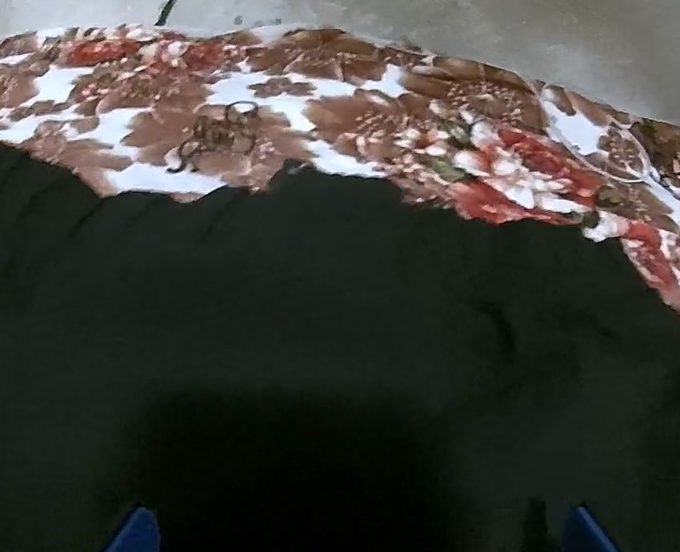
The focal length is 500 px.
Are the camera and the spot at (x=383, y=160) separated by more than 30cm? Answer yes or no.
Yes

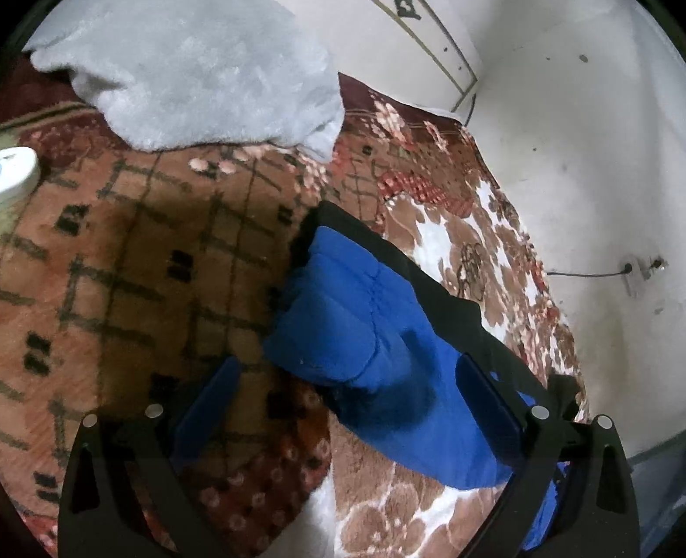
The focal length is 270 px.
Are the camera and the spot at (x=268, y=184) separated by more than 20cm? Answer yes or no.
No

